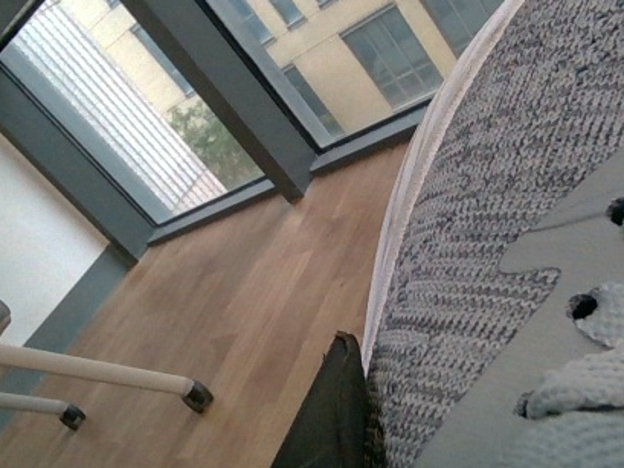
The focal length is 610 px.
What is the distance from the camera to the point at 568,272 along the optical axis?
75 millimetres

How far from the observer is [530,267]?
0.08 metres

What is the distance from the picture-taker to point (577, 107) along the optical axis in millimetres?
90

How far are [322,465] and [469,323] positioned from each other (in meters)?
0.03

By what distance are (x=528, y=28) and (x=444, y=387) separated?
2.82 inches

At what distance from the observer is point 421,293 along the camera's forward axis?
0.294 ft

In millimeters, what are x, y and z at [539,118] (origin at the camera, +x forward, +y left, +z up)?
(93, -35, 18)

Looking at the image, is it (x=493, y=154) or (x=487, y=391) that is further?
(x=493, y=154)

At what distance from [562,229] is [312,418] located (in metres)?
0.04

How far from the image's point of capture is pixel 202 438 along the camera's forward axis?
1.03 m

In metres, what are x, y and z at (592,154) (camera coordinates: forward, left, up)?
(0.084, -0.039, 0.011)

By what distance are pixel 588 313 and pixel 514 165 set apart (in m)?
0.03

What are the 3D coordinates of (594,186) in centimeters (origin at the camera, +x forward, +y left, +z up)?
(8.1, -3.7, 0.6)

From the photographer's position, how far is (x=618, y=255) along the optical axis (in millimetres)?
72

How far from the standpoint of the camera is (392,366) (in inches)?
3.32

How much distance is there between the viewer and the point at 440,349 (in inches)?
3.12

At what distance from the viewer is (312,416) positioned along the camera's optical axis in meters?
0.07

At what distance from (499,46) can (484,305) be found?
62 mm
